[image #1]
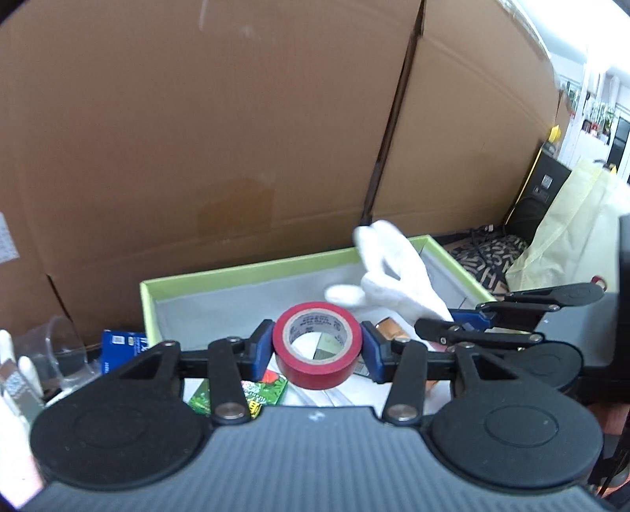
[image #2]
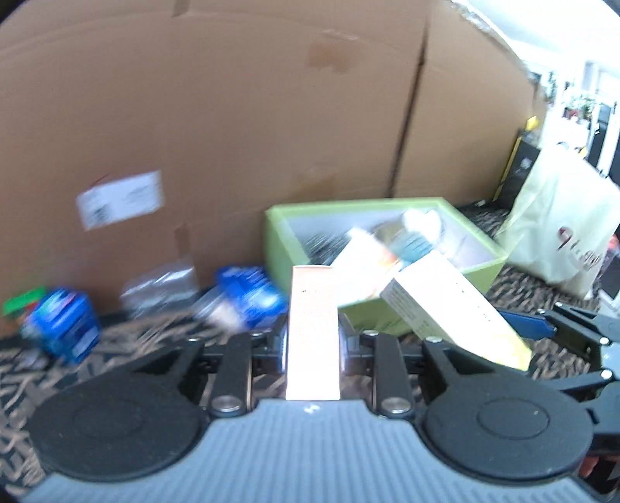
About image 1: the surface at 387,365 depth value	9.6 cm
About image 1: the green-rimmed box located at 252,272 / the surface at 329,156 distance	12.9 cm
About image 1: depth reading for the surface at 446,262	28.4 cm
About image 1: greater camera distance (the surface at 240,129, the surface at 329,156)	the surface at 329,156
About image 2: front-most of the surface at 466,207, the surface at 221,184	the surface at 221,184
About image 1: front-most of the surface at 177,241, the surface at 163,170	the surface at 163,170
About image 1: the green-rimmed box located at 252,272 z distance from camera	21.7 cm
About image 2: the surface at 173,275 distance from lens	29.6 cm
